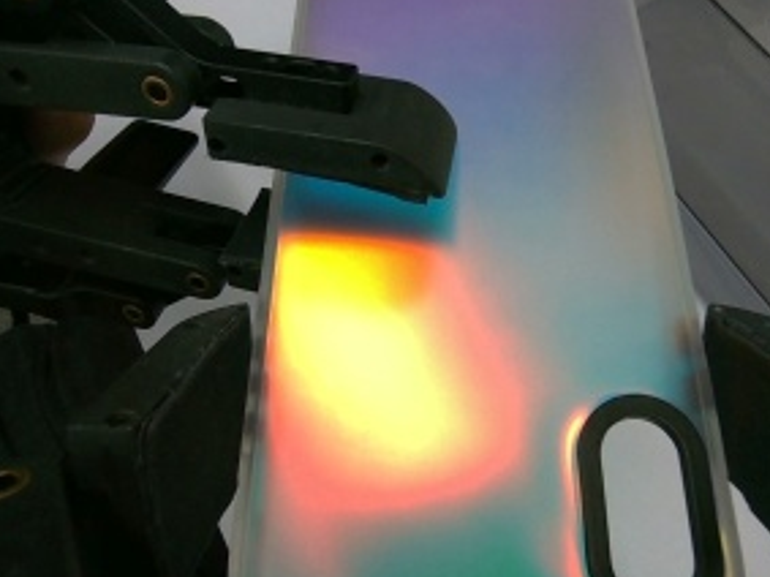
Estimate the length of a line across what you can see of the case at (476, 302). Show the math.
Actual size ≈ 6.7 cm
Endpoints: (262, 302), (695, 302)
Size in pixels = 695 - 262 = 433 px
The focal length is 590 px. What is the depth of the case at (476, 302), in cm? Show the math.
Distance = focal length · actual size / size in pixels = 590 · 6.7 / 433 = 9.1 cm
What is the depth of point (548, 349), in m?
0.088
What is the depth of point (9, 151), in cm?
11.9
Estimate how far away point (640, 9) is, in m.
0.278
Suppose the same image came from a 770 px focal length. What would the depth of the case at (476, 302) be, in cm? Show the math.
Distance = focal length · actual size / size in pixels = 770 · 6.7 / 433 = 11.9 cm
